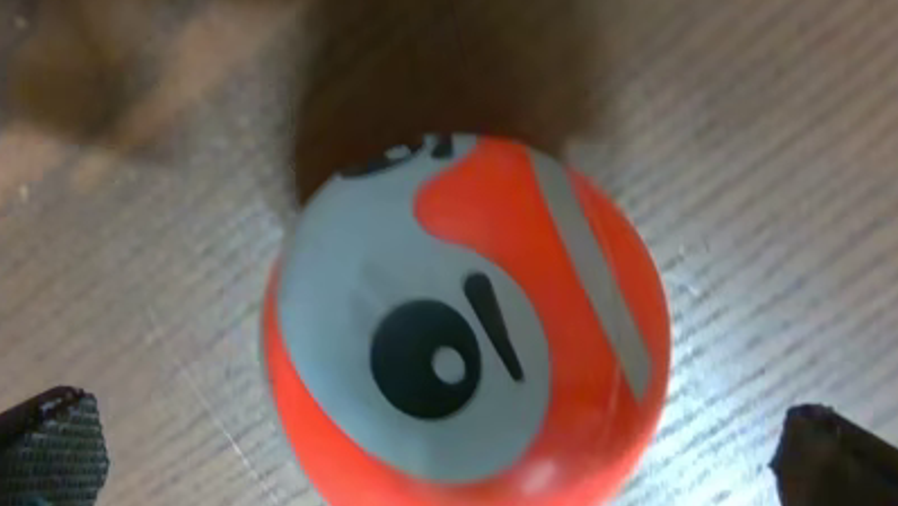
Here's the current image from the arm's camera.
depth reading for the eye at column 423, row 344: 8.3 cm
gripper opening for the eye at column 423, row 344: 1.2 cm
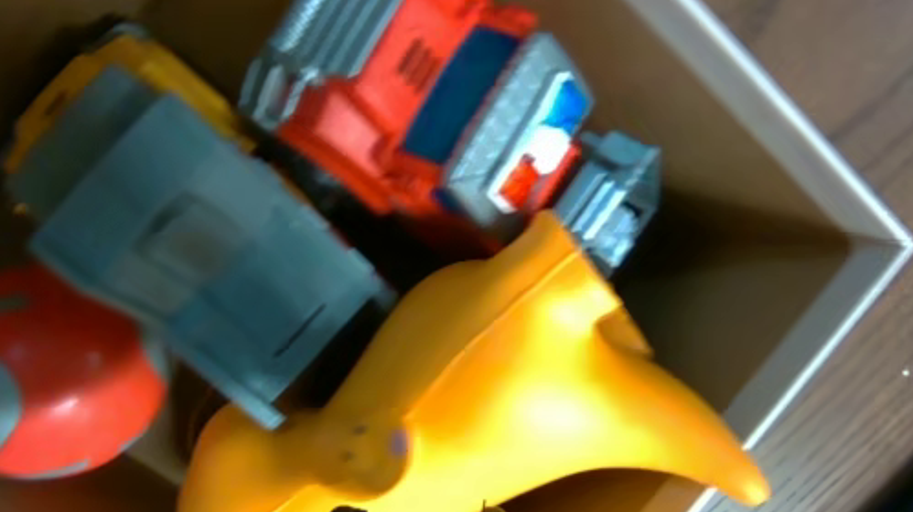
depth reading for the orange animal toy at column 505, row 394: 12.7 cm
gripper opening for the toy vehicle at column 180, row 233: 4.4 cm
